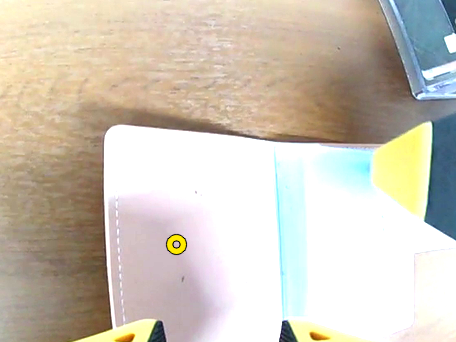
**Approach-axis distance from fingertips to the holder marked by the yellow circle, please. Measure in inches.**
1.7 inches.

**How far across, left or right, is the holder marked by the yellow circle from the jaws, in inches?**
0.9 inches left.

